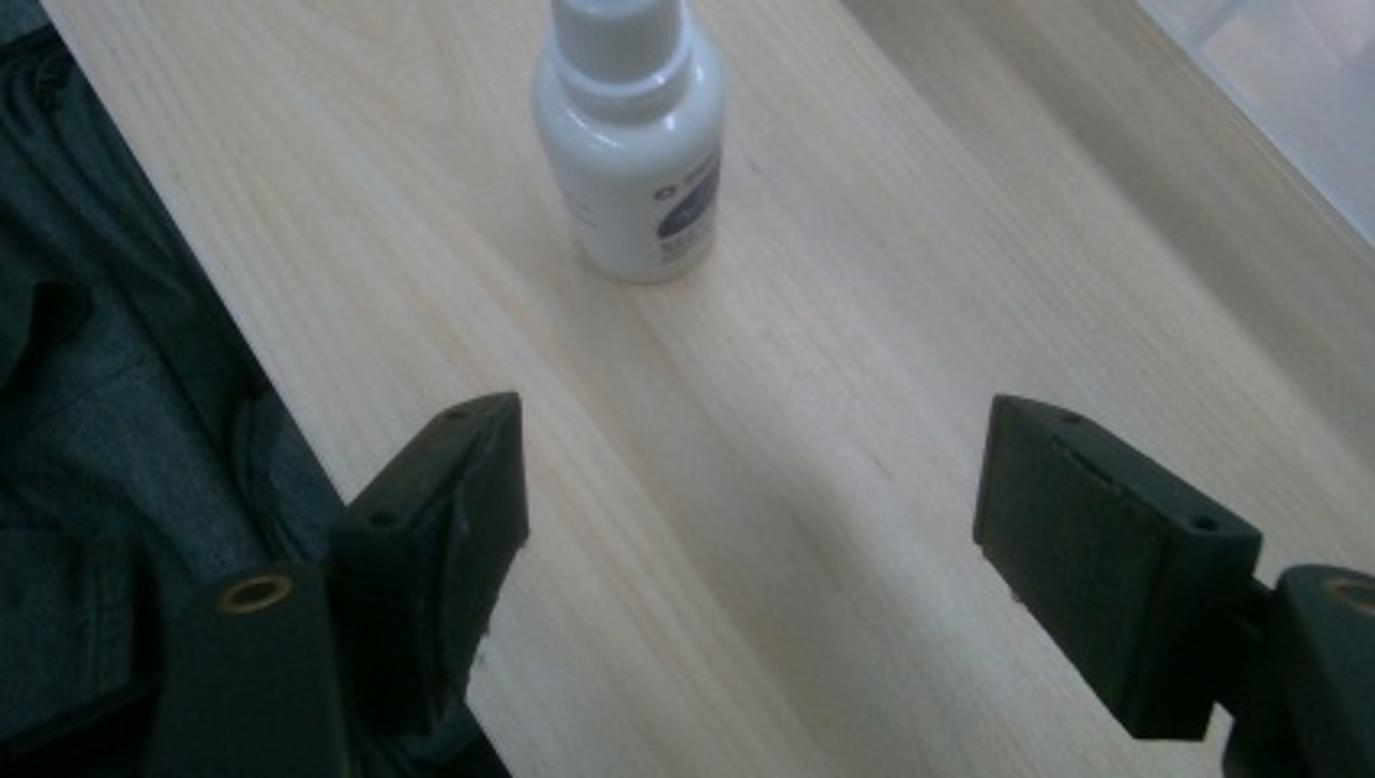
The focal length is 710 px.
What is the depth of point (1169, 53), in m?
0.16
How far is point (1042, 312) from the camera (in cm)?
15.1
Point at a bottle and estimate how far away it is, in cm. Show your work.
Position in the image: (630, 147)
Edge pixels: (543, 141), (721, 141)
Span in the image = 721 - 543 = 178 px
Real span ≈ 2.7 cm
Distance = focal length * real span / span in the image = 710 * 2.7 / 178 = 10.8 cm
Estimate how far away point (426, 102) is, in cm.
15.9
